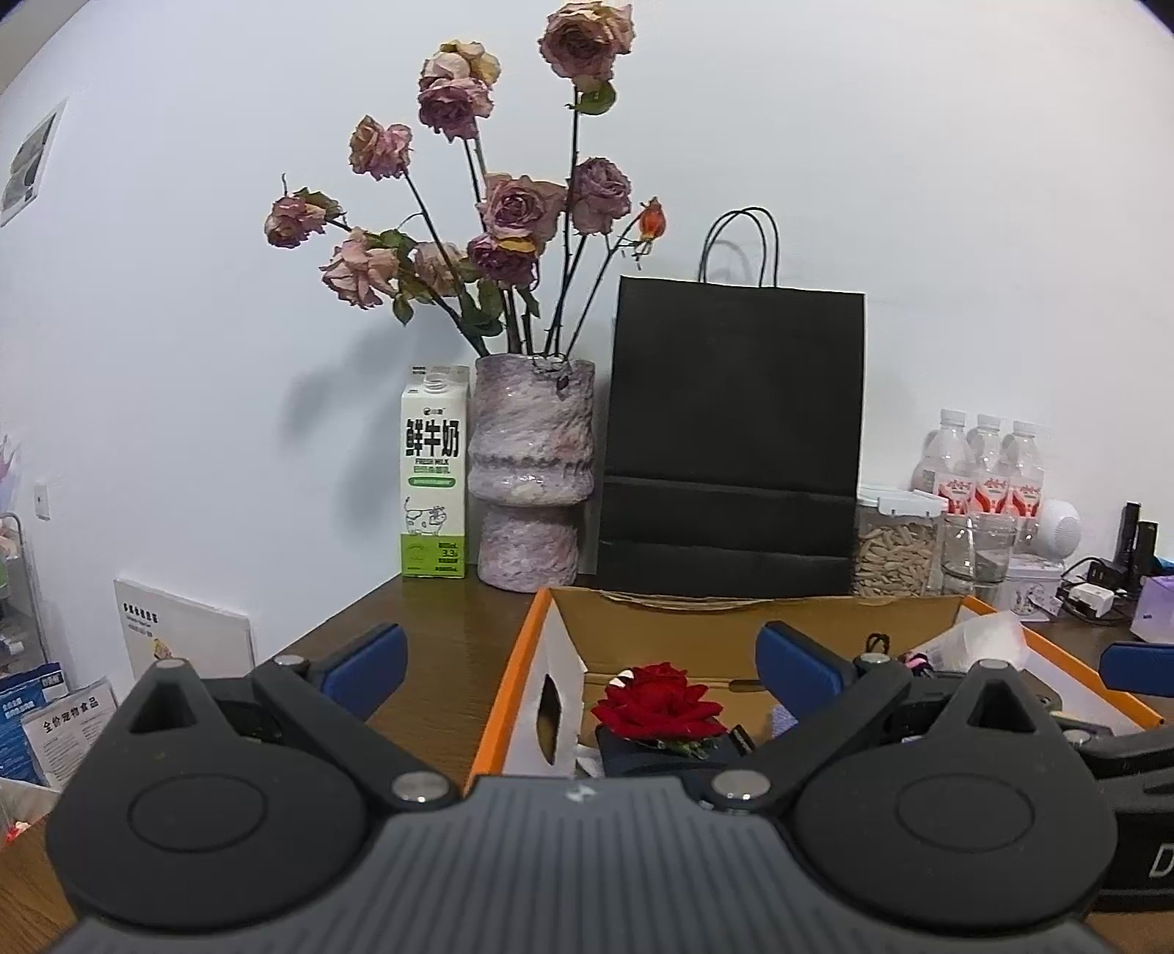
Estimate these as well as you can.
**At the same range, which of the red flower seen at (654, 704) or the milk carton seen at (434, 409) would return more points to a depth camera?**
the milk carton

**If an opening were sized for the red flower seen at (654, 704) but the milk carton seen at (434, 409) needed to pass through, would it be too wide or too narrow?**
too narrow

